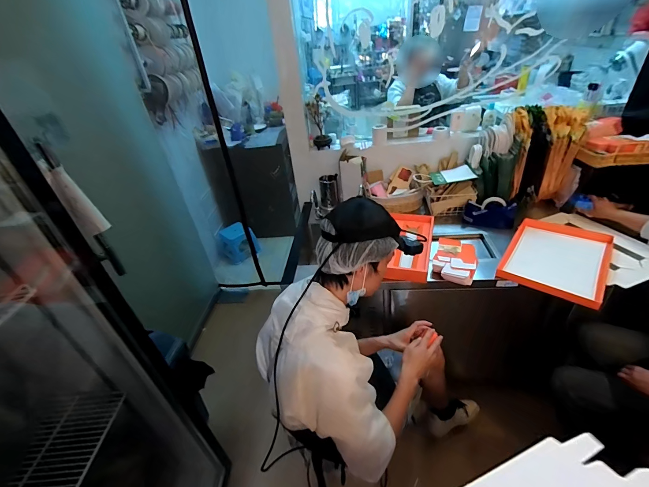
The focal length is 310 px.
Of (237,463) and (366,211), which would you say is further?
(237,463)

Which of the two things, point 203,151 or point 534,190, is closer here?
point 534,190

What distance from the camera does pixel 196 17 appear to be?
87.29 inches

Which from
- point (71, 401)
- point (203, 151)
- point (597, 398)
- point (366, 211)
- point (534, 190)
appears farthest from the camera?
point (203, 151)

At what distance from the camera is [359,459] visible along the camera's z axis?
73.1cm

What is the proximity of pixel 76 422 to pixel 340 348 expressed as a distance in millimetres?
802

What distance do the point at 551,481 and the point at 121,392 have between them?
1100 millimetres

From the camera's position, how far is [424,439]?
1.411 m

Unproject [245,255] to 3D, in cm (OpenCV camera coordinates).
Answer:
(-70.4, 10.4, 274.4)

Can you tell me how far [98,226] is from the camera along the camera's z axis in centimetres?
118.8

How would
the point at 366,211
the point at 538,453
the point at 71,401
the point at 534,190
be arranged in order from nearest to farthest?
the point at 538,453 → the point at 366,211 → the point at 71,401 → the point at 534,190

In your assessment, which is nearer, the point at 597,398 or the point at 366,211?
the point at 366,211

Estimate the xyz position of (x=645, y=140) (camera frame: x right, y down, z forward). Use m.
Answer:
(1.330, -0.429, 1.273)

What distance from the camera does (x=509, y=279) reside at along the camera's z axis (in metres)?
1.129

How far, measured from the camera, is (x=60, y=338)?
0.880 metres

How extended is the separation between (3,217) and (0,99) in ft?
3.214

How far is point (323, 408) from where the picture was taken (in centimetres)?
70.7

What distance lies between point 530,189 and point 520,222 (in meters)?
0.153

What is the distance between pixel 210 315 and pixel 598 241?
224.0 cm

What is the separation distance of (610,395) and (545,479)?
2.389ft

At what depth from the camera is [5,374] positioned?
80.2cm

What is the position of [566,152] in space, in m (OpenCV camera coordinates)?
(1.068, -0.399, 1.353)

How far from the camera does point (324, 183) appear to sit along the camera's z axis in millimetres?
1689
